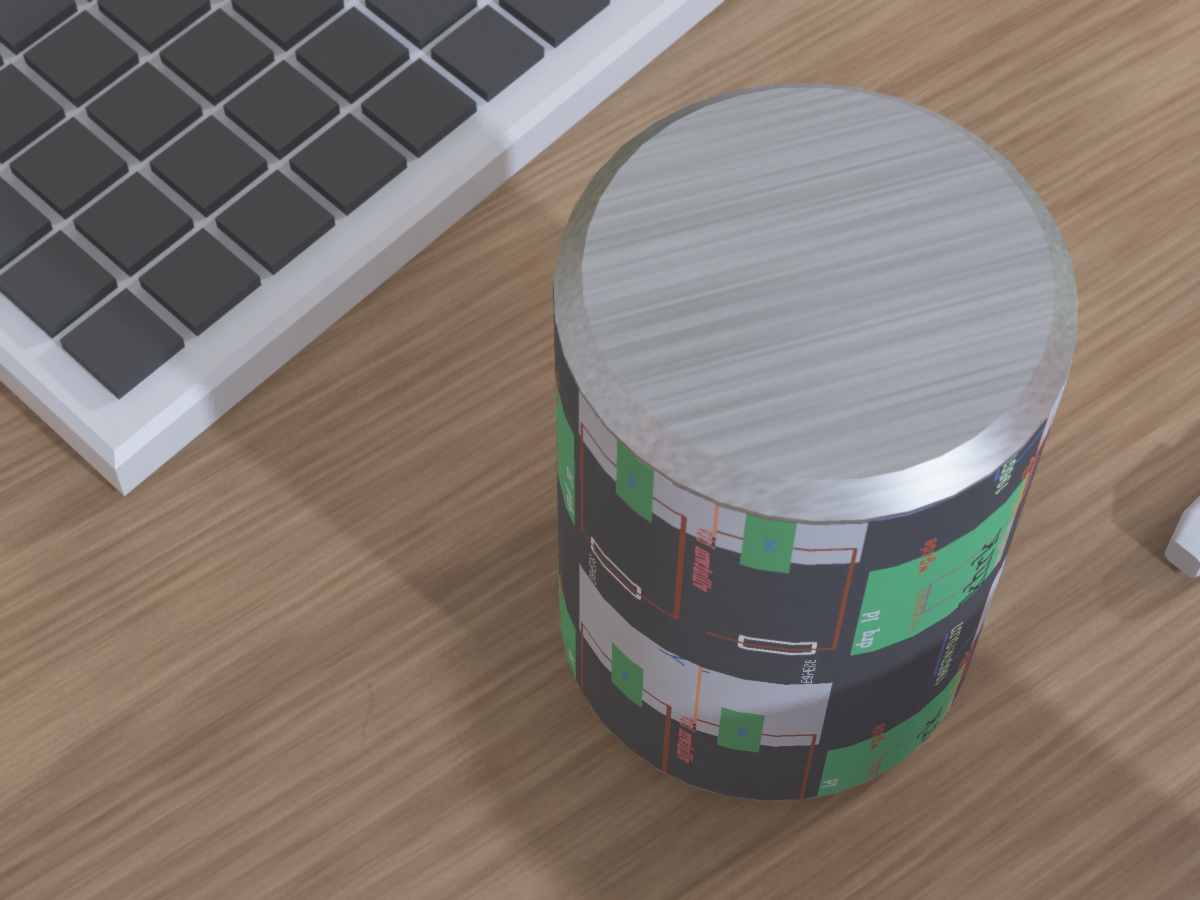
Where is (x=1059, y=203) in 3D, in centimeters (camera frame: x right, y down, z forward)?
(9.2, -4.9, 46.9)

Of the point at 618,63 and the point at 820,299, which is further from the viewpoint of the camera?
the point at 618,63

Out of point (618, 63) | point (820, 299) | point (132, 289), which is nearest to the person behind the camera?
point (820, 299)

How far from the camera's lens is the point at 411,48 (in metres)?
0.47

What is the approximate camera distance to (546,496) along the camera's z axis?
0.43 metres

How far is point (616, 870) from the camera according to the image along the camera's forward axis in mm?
399

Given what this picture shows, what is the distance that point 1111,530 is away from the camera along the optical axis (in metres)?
0.43

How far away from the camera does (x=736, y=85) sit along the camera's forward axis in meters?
0.48

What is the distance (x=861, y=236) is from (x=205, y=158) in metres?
0.17

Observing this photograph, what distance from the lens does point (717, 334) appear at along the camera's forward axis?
12.70 inches

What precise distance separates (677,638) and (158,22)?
0.620 ft

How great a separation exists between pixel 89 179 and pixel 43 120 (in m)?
0.02

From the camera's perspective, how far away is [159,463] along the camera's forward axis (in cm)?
43.5

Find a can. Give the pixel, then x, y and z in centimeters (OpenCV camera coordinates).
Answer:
(796, 428), at (2.6, -0.3, 31.5)

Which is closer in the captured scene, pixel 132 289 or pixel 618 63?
pixel 132 289

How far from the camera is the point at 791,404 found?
0.32m

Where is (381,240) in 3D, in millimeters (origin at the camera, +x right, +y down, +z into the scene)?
(-42, -40, 448)

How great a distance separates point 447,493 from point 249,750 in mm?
61
